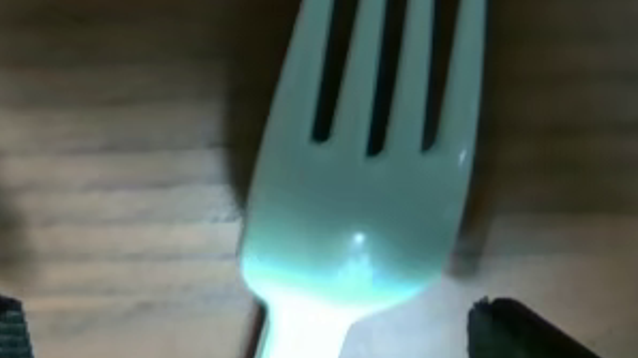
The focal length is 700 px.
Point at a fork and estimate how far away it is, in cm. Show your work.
Location: (356, 211)
Opposite edges: (251, 187), (460, 222)
Size in the image = √((460 - 251)² + (222 - 187)²) = 212 px
True size ≈ 2.4 cm
Depth = focal length · true size / size in the image = 700 · 2.4 / 212 = 7.9 cm
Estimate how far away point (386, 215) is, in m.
0.08
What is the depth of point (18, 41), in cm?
8.1
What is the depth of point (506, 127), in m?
0.09
